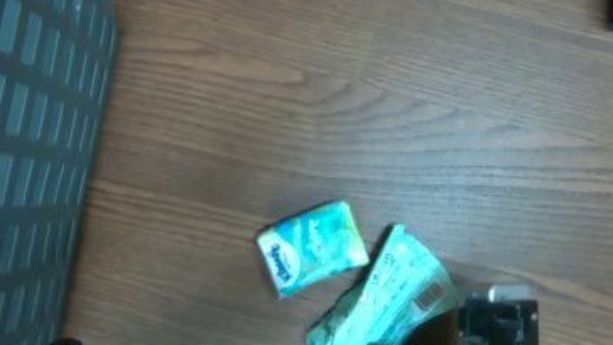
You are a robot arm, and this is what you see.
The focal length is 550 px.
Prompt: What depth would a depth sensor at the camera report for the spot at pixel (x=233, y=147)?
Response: approximately 0.456 m

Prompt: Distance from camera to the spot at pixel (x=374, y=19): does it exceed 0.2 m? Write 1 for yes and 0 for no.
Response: 1

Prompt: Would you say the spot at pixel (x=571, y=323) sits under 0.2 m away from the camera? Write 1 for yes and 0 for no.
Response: 0

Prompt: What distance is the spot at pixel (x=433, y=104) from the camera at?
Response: approximately 0.452 m

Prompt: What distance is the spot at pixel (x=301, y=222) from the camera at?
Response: approximately 0.421 m

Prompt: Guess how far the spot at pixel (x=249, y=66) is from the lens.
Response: approximately 0.461 m

